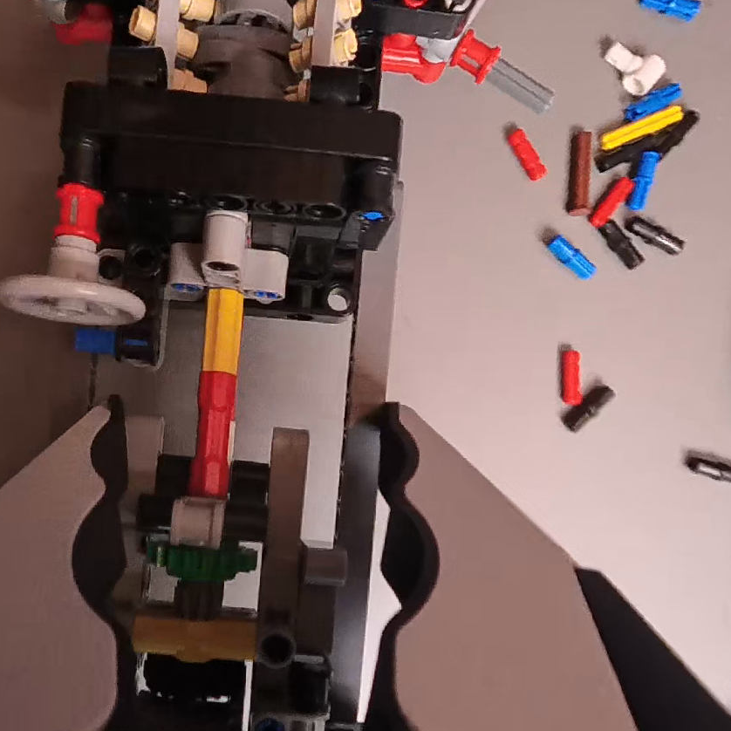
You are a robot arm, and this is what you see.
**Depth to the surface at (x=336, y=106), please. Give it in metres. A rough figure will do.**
Roughly 0.12 m from the viewpoint.

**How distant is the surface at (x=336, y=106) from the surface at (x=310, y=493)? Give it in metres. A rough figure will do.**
I get 0.12 m.

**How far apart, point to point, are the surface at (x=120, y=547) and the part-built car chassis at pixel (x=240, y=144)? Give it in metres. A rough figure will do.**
Straight line: 0.07 m.

